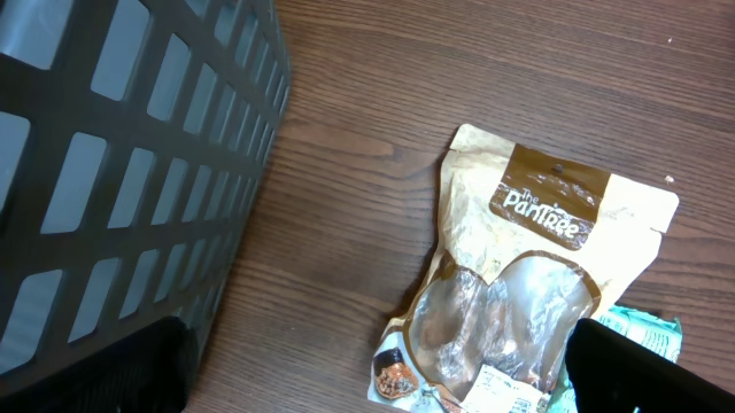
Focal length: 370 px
(1) What's the along-axis gap between the gripper tips and the brown Pantree snack bag seen at <552, 225> (cm)? Tell me briefly.
Solution: 15.9 cm along the approach axis.
(2) How far forward until the jaws are level with the snack pouch seen at <657, 333> (cm)? Tell me briefly.
Solution: Close to 12.6 cm.
(3) Is the gripper more to the left than the brown Pantree snack bag seen at <552, 225> is?
Solution: Yep.
(4) Horizontally speaking, is the snack pouch seen at <657, 333> right of the tool tip?
Solution: Yep.
